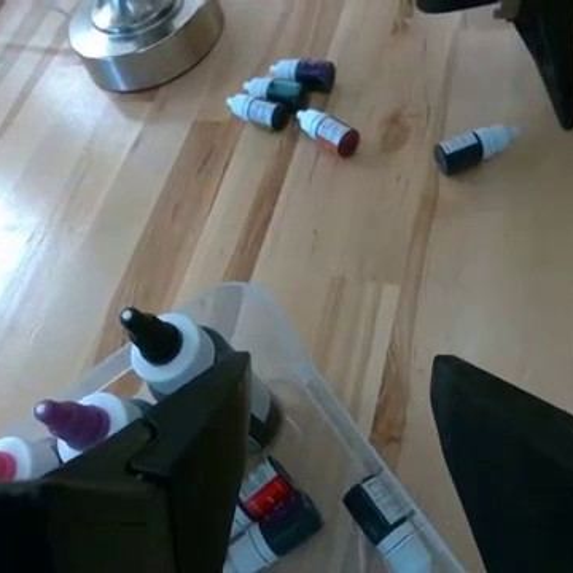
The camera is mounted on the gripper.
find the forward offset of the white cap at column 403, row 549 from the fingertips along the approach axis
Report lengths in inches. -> Approximately 2.6 inches.
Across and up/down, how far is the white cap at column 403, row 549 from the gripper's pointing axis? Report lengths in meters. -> 0.031 meters right, 0.117 meters down.
